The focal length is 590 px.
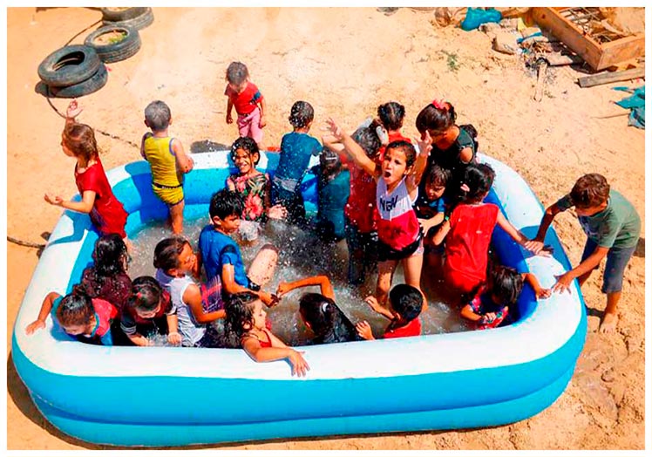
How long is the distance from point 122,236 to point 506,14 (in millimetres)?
5950

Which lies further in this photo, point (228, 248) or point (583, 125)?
point (583, 125)

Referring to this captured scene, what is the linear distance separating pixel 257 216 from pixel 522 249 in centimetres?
207

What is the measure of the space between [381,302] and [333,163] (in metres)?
1.10

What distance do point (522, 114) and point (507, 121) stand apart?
8.9 inches

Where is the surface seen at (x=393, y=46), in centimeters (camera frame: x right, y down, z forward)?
(88, -235, 763)

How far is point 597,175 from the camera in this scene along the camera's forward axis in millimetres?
3684

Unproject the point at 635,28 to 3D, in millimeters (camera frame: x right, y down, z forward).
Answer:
(3988, -2582, 7602)

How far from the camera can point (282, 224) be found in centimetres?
501

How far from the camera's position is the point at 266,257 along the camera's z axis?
4.41 m

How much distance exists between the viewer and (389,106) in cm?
419

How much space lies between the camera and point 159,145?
4516mm

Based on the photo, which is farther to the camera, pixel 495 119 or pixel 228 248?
pixel 495 119

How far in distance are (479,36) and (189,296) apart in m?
5.81

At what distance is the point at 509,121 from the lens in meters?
6.52

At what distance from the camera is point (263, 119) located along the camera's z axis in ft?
18.0

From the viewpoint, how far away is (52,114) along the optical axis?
22.5 ft

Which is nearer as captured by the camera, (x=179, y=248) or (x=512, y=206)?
(x=179, y=248)

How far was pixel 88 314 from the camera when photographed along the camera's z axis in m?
3.44

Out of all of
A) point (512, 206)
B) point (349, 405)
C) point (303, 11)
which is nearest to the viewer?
point (349, 405)

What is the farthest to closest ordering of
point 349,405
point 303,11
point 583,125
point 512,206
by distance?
point 303,11
point 583,125
point 512,206
point 349,405

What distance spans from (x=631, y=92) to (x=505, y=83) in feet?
4.63

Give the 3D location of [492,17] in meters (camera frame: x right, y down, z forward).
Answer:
(2.23, -2.82, 7.86)
